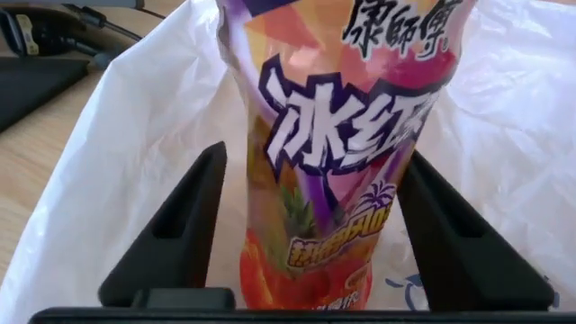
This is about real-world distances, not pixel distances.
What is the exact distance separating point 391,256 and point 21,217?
0.253 metres

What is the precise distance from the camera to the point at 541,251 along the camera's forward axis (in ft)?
0.517

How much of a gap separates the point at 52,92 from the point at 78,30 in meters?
0.168

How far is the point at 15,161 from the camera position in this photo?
256 millimetres

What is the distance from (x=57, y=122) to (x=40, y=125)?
0.62 inches

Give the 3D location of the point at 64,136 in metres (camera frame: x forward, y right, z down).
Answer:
(0.286, -0.215, -0.026)

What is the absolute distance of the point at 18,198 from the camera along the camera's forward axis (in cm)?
22.2

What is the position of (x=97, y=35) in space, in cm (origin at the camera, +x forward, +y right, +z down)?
(44.7, -28.5, -19.5)

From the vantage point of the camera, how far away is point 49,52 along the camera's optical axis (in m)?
0.447

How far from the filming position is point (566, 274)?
154mm

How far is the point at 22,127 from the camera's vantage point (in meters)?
0.298

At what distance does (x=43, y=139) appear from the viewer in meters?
0.283

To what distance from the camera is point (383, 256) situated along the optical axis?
17.4cm

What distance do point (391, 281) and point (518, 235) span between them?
0.252 feet

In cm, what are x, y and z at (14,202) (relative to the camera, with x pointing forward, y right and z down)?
(21.9, -20.1, 2.9)

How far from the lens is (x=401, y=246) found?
0.587 ft
